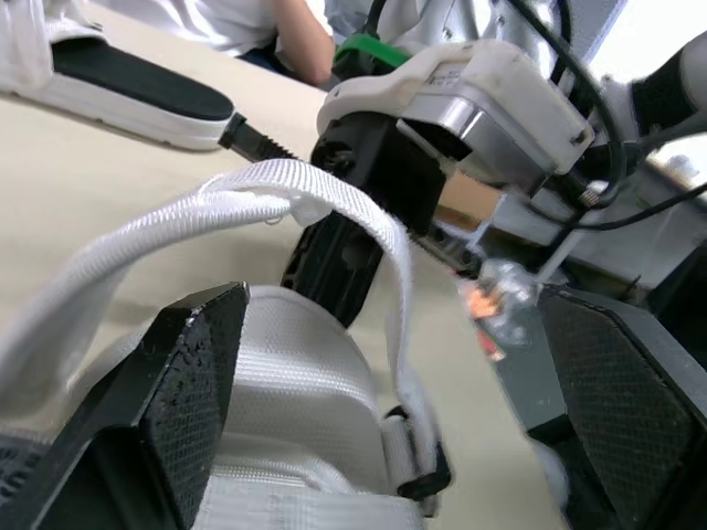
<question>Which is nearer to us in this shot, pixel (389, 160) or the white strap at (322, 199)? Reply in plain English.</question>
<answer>Comparing how far pixel (389, 160) and the white strap at (322, 199) are from the camera, the nearer is the white strap at (322, 199).</answer>
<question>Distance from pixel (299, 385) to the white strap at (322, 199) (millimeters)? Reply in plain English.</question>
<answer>The distance of the white strap at (322, 199) from pixel (299, 385) is about 48 mm.</answer>
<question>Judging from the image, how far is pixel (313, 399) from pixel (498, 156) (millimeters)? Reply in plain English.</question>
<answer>A straight line from pixel (313, 399) to pixel (498, 156) would be 85 mm long.</answer>
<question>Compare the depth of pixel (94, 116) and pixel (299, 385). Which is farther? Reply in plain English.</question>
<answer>Seen from the camera, of pixel (94, 116) and pixel (299, 385) the further one is pixel (94, 116).</answer>
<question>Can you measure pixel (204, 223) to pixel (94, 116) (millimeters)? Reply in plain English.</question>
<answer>A straight line from pixel (204, 223) to pixel (94, 116) would be 287 mm long.</answer>
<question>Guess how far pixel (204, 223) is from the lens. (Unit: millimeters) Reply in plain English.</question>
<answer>Relative to the camera, pixel (204, 223) sits at a depth of 77 mm.</answer>
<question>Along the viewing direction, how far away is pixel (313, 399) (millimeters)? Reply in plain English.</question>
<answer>The distance from the camera to pixel (313, 399) is 110 mm.</answer>
